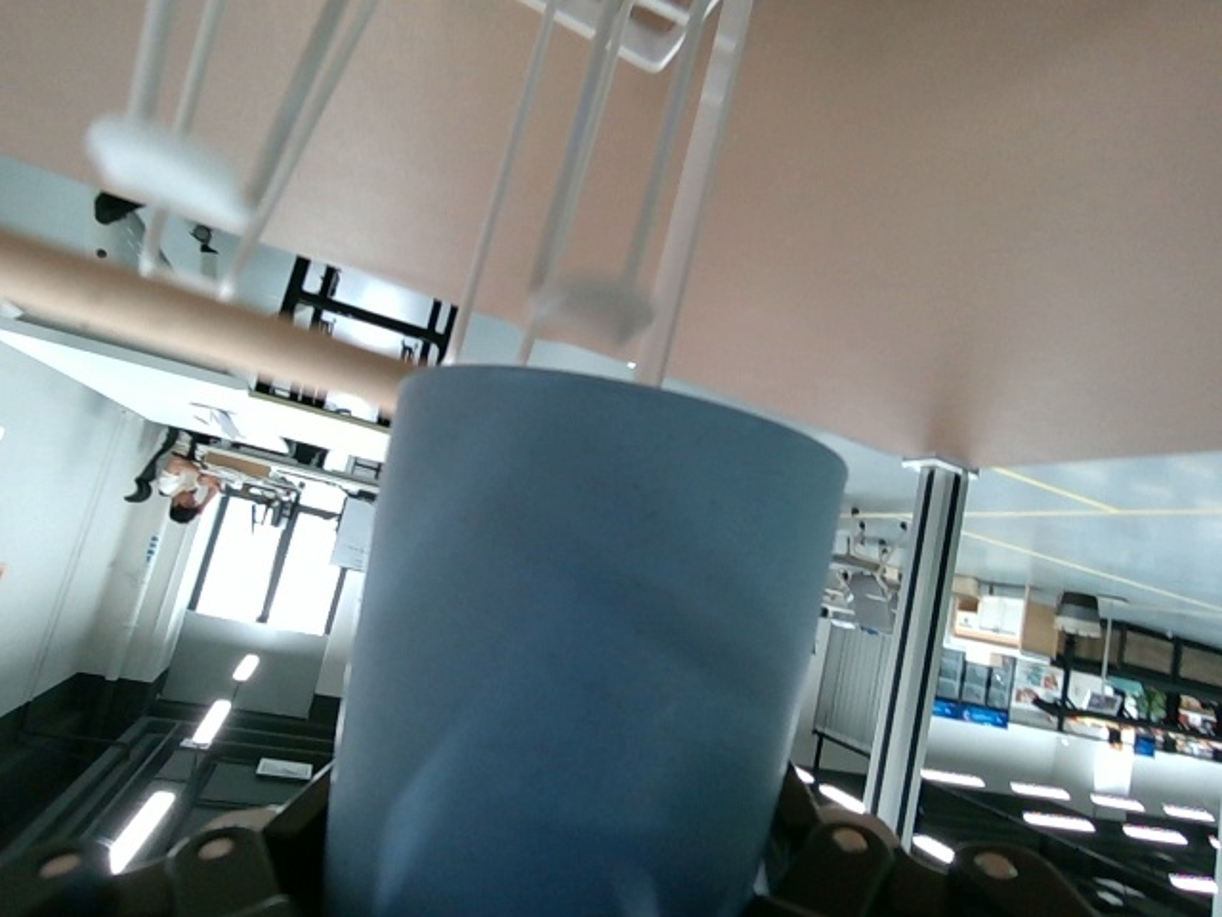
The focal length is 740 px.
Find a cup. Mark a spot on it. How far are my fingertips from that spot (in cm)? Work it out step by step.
Where the fingertips would meet: at (570, 746), depth ≈ 16.4 cm
Cup: at (585, 648), depth ≈ 9.3 cm
Forward = object depth − fingertip depth = 9.3 − 16.4 = -7.1 cm
Right of the fingertips ≈ 0.6 cm
Down from the fingertips ≈ -3.9 cm
Total distance = √(forward² + right² + down²) = √((-7.1)² + 0.6² + (-3.9)²) = 8.1 cm
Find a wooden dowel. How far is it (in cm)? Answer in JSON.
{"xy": [191, 316], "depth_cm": 14.7}
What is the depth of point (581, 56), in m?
0.282
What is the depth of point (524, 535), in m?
0.094
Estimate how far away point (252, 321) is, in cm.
15.2
